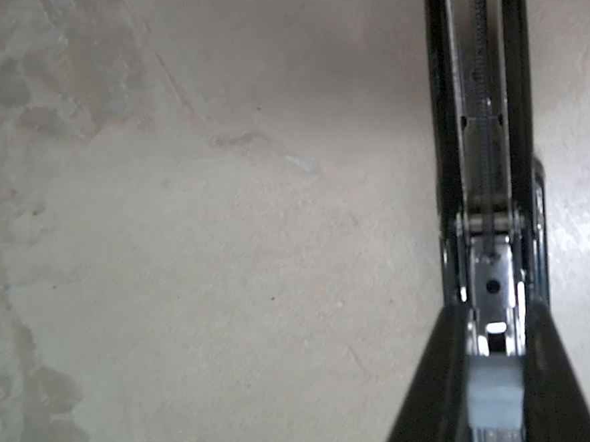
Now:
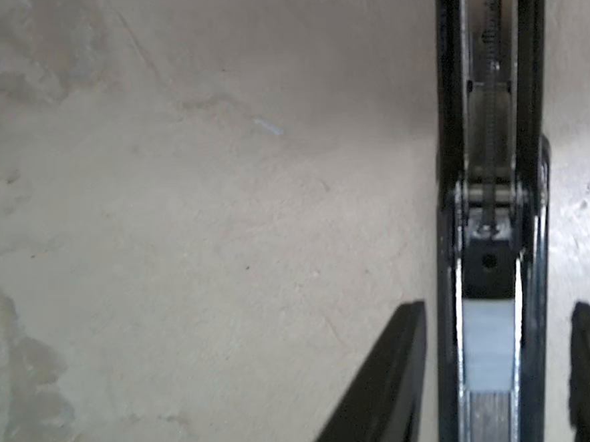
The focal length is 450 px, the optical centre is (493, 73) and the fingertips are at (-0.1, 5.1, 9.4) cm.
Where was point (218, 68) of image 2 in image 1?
[253, 106]
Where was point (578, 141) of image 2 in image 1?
out of view
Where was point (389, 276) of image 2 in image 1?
[413, 306]
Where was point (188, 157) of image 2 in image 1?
[219, 192]
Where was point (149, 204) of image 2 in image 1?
[177, 237]
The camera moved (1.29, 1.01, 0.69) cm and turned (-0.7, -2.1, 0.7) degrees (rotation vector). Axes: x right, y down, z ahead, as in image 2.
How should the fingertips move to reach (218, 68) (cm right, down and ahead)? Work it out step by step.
Match in image 1: (253, 106)
Lens distortion: small
Corrected for the turn = (253, 106) rotated by (0.7, 2.1, -0.7) degrees = (274, 103)
Disparity in x = 274 - 218 = 56 px
Pixels from centre = 274 - 493 = -219 px
Depth = (focal length · move right - pixels from centre · move ahead) / disparity = (450 · 1.29 - (-219) · 0.69) / 56 = (580.5 - (-151.11)) / 56 = 731.61 / 56 = 13.1 cm
Right of the camera = (x - centre x) · depth / focal length = (218 - 493) · 13.1 / 450 = -8.0 cm
Down from the camera = (y - centre y) · depth / focal length = (68 - 73) · 13.1 / 450 = -0.1 cm
From the fingertips = (right, down, depth) - fingertips = (-8.0, -0.1, 13.1) - (-0.1, 5.1, 9.4) = (-7.9, -5.2, 3.7) cm
Between the fingers? no
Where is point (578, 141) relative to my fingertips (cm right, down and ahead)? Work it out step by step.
Match in image 1: out of view, so can't triangulate
Estimated depth ≈ 12.8 cm
Right of the camera = (x - centre x) · depth / focal length = (578 - 493) · 12.8 / 450 = 2.4 cm
Down from the camera = (y - centre y) · depth / focal length = (141 - 73) · 12.8 / 450 = 1.9 cm
From the fingertips = (right, down, depth) - fingertips = (2.4, 1.9, 12.8) - (-0.1, 5.1, 9.4) = (2.5, -3.2, 3.4) cm
Between the fingers? no
